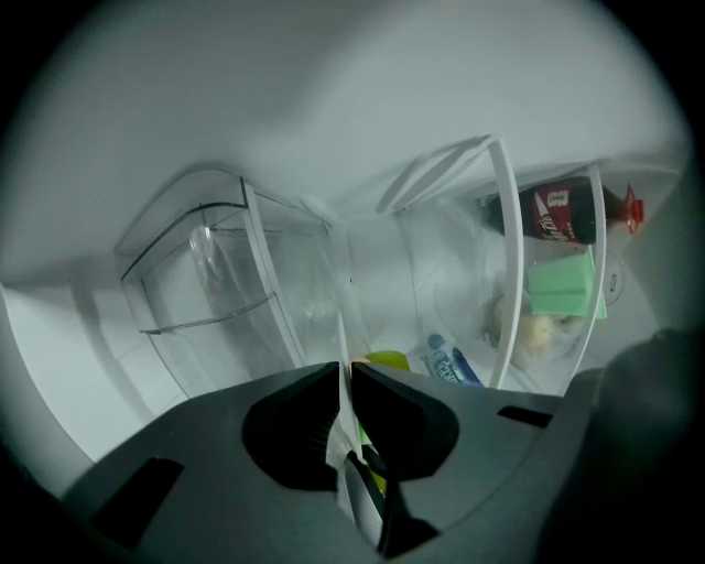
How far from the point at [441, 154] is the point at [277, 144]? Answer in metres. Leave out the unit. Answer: 0.121
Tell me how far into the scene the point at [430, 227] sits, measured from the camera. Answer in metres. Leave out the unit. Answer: 0.341
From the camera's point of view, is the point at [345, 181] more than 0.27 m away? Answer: No
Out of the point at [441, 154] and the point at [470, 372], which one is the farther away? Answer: point at [470, 372]
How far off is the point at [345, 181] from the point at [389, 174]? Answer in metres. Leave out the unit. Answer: 0.042
